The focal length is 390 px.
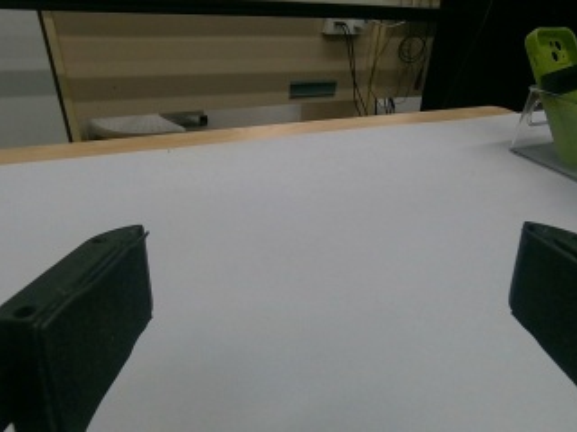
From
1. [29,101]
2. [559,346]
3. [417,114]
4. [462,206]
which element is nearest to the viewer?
[559,346]

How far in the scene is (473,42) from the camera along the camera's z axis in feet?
4.512

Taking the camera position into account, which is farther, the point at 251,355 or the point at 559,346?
the point at 251,355

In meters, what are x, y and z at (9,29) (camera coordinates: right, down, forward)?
(-0.773, -0.518, 1.078)

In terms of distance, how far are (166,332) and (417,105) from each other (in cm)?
185.9

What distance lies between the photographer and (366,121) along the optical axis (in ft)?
1.898

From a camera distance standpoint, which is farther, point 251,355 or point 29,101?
point 29,101

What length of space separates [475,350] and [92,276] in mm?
192

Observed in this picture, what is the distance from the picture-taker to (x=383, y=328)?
0.208 meters

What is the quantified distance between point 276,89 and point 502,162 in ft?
3.987

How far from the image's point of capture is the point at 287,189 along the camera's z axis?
33.7 cm

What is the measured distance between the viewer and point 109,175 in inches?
13.27

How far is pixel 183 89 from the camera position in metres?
1.372

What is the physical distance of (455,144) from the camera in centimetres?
45.8

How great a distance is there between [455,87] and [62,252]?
5.114 ft

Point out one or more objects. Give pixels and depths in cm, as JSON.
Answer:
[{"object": "case", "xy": [567, 92], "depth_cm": 40.0}]

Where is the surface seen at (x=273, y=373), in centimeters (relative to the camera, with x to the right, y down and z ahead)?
(-0.7, 7.3, 18.0)

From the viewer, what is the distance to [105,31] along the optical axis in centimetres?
118.6
